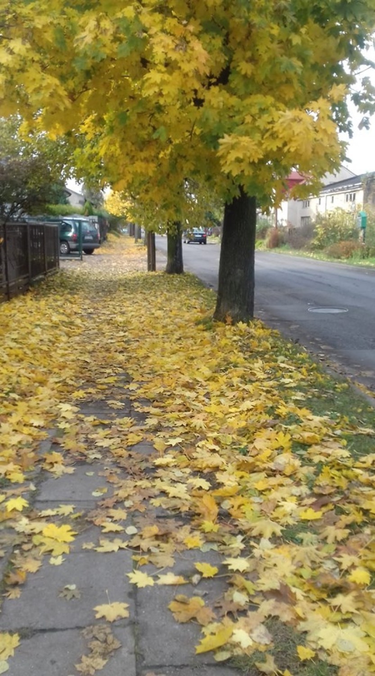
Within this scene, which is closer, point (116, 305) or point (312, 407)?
point (312, 407)

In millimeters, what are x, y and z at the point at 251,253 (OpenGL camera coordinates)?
(952, 1257, -9664)

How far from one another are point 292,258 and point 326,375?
27.8 meters

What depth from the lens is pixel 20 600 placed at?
2887mm

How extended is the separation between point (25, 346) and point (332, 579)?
5822mm

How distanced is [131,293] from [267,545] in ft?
40.6

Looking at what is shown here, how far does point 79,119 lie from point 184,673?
22.5 feet

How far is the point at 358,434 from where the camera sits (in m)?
5.04

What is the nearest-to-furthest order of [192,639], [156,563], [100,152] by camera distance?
[192,639], [156,563], [100,152]

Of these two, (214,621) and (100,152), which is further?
(100,152)

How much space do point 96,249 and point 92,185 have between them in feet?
75.3

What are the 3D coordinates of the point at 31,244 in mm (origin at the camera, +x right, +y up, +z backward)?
(-3643, 2179, -15133)

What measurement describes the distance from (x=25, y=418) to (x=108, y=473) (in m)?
1.28

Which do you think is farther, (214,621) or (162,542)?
(162,542)

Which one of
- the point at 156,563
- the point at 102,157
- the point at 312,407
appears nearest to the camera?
the point at 156,563

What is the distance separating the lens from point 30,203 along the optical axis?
64.8 feet

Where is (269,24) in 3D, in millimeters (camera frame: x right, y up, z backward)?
(851, 3233, -6699)

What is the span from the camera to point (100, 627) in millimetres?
2688

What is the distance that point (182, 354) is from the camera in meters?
7.82

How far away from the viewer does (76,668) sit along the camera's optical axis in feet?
8.03

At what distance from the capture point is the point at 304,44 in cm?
692

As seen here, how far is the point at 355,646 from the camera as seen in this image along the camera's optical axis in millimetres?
2547

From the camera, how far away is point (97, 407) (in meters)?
5.84
